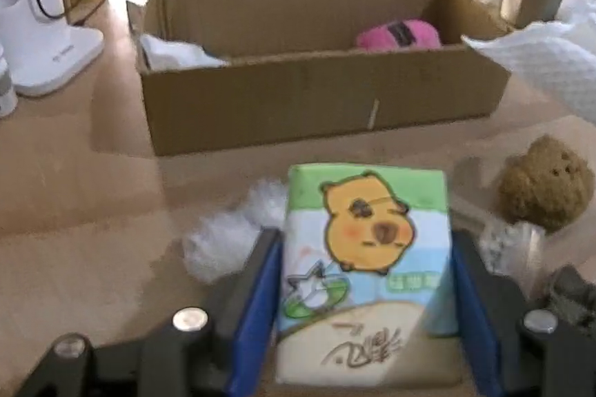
If the image is split into two equal columns numbered 0 and 1 from the left, which holds the white desk lamp at (x=48, y=34), column 0 or column 1?
column 0
Which side of the tissue pack at (x=365, y=277) is the inner side, facing the grey dotted sock at (x=579, y=301), in the image, right or left?
right
With the camera turned upside down around its lens axis, which side of the white desk lamp at (x=48, y=34) would the grey dotted sock at (x=579, y=301) be on, right or left?
left
By the rule that equal-sized things look smaller with distance, which of two equal-sized objects at these positions would seem largest, the brown fuzzy toy at (x=548, y=182) or the tissue pack at (x=365, y=277)?
the tissue pack
Put a dot at the midpoint of the tissue pack at (x=365, y=277) and the brown fuzzy toy at (x=548, y=182): is the brown fuzzy toy at (x=548, y=182) to the dot's left or right?
right
If you spun the picture half a turn, which of the brown fuzzy toy at (x=548, y=182) or the grey dotted sock at (x=579, y=301) would sit lower in the frame?
the brown fuzzy toy
